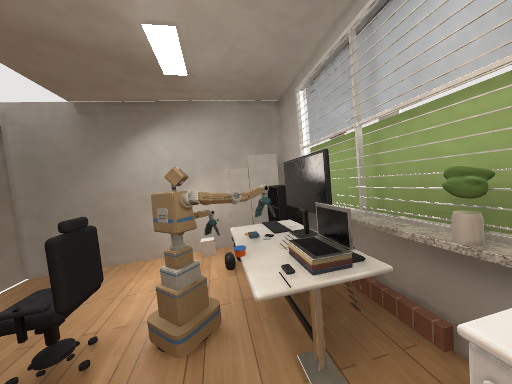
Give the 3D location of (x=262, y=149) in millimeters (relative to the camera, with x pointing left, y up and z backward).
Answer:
(-138, 905, -4152)

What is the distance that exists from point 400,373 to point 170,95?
444.6 centimetres

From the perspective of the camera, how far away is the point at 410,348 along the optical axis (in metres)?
1.421

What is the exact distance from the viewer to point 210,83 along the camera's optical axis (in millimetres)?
3238

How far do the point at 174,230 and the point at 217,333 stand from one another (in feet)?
3.324

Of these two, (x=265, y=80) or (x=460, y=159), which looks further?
(x=265, y=80)

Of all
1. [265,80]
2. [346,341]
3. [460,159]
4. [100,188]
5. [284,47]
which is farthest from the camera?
[100,188]

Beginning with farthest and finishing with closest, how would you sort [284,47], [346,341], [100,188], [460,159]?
1. [100,188]
2. [284,47]
3. [346,341]
4. [460,159]

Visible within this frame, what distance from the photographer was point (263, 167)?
13.229 ft

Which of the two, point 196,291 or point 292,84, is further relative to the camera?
point 292,84

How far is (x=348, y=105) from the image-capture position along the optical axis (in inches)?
89.32

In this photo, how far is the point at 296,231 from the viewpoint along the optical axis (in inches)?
79.72

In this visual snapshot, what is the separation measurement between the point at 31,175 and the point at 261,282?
4532 mm

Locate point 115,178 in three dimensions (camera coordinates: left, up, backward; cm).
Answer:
(259.3, 24.9, -359.7)

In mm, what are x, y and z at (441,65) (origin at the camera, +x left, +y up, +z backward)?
(-1282, 875, -1347)

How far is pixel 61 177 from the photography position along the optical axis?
3.423 meters

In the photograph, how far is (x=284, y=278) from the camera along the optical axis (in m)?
1.113

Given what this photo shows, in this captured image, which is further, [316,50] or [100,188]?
[100,188]

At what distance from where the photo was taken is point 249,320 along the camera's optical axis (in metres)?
1.861

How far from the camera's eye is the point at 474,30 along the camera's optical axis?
1.168m

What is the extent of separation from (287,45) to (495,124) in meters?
2.239

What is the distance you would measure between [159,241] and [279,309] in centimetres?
279.7

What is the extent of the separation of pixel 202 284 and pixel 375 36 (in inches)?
110.49
